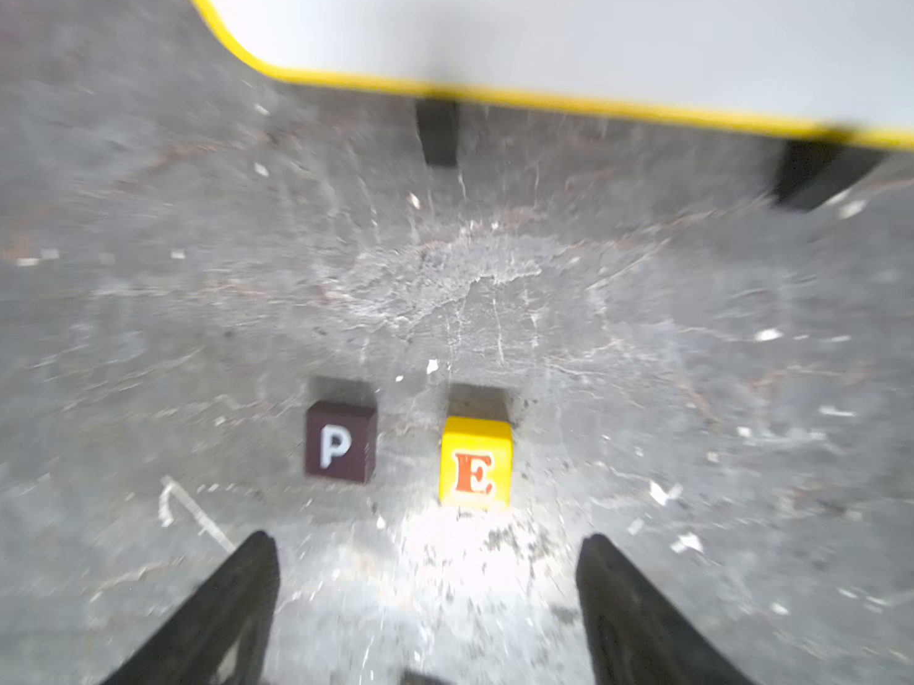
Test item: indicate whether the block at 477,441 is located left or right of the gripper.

right

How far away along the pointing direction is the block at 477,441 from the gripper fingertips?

69 mm

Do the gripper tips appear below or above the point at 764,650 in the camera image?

above

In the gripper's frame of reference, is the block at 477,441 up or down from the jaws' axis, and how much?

33 mm down

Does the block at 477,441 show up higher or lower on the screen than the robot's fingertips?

higher

